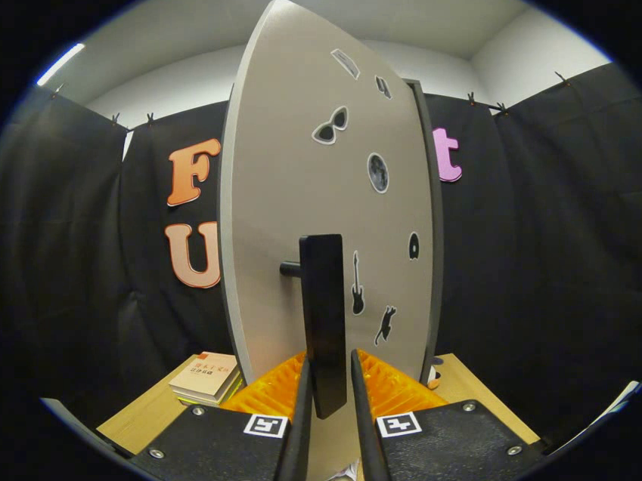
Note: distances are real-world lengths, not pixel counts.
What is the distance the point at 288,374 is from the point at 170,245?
3.460 ft

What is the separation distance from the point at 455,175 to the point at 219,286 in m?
1.138

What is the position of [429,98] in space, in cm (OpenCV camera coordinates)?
(53.2, -83.9, 97.4)

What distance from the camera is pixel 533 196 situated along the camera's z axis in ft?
2.662

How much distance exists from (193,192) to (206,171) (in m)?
0.117

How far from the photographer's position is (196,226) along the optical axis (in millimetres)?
934

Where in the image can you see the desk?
(144,420)

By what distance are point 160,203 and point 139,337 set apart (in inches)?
29.00

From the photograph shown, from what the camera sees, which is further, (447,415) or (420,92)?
(420,92)

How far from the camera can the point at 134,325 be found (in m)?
0.867

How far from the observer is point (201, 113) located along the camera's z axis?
0.976m

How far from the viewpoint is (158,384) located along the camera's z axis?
0.587 m

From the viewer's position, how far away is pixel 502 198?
92.6 centimetres

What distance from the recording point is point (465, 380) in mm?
549

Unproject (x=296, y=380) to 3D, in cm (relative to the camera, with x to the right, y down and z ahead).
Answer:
(-1.4, 8.2, 10.9)

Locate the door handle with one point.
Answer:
(323,322)

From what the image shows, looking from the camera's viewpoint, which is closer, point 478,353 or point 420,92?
point 420,92

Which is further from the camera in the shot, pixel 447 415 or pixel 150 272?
pixel 150 272

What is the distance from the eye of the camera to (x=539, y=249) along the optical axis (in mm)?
785
